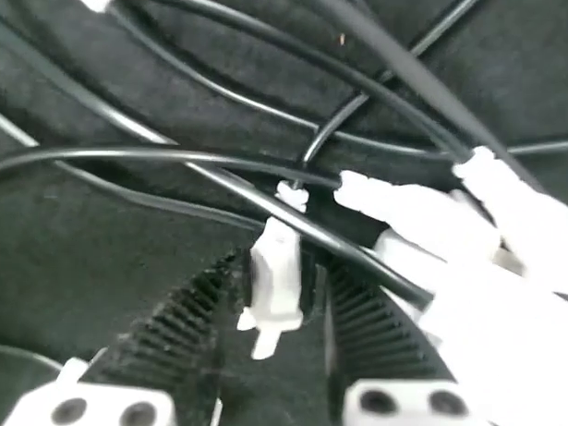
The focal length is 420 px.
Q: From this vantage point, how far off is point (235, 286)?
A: Around 4.5 inches.
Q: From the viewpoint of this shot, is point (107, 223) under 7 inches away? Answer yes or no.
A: Yes.
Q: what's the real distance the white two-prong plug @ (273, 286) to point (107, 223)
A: Around 2.1 inches.
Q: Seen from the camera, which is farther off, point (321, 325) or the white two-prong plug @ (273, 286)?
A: Point (321, 325).
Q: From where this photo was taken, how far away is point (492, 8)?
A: Around 3.9 inches.
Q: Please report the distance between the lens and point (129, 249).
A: Around 5.2 inches.
